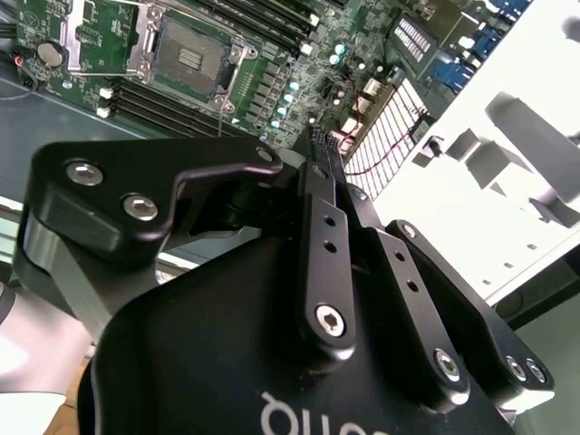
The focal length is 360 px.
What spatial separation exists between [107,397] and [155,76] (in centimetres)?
32.5

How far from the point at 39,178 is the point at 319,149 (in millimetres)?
106

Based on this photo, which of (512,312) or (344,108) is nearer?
(344,108)

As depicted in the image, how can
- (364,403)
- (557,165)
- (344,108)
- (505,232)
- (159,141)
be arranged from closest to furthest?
(364,403)
(159,141)
(557,165)
(344,108)
(505,232)

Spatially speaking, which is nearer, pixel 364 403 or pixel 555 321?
pixel 364 403

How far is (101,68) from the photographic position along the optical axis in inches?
12.71

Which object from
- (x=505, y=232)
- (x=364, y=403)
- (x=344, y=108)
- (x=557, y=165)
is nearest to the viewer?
(x=364, y=403)

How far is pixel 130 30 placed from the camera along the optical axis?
0.991 ft

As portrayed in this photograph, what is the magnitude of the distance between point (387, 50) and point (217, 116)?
165 millimetres

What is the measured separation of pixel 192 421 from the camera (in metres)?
0.05

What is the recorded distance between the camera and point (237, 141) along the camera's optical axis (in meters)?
0.12

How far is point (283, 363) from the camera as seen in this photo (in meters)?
0.07

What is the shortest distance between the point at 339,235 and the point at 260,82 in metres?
0.26

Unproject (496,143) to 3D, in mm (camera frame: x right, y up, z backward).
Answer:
(213, 74, -364)

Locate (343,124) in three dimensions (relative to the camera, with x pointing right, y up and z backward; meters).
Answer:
(0.049, 0.081, -0.318)

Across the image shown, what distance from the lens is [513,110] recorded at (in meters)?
0.34

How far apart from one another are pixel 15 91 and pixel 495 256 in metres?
0.57

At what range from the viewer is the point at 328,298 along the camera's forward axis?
74 millimetres

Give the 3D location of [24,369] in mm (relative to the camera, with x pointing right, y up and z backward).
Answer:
(-280, -162, -376)

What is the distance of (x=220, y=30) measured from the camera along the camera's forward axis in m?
0.30

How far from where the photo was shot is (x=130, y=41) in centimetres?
30.4

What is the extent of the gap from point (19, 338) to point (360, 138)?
0.41 metres
